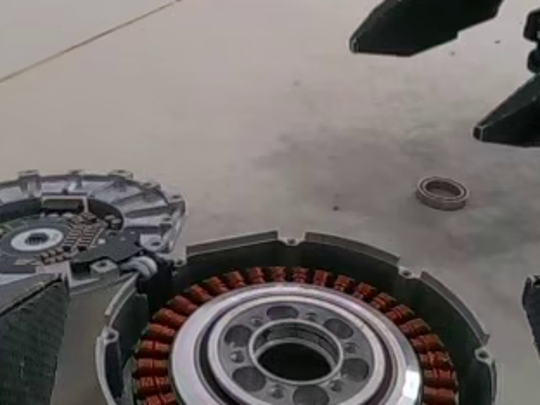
Q1. Say which is more distant from the camera: the surface at <75, 56> or the surface at <277, 378>.
A1. The surface at <75, 56>

Q2. Out of the surface at <296, 75> and the surface at <160, 276>, which is closer in?
A2. The surface at <160, 276>

Q3. how much farther is the surface at <310, 73> compared to the surface at <303, 293>
Give it in centimetres.
A3. 21 centimeters

Q4. What's the depth of the surface at <528, 270> in this frame? Give it in centimetres.
A4. 23 centimeters

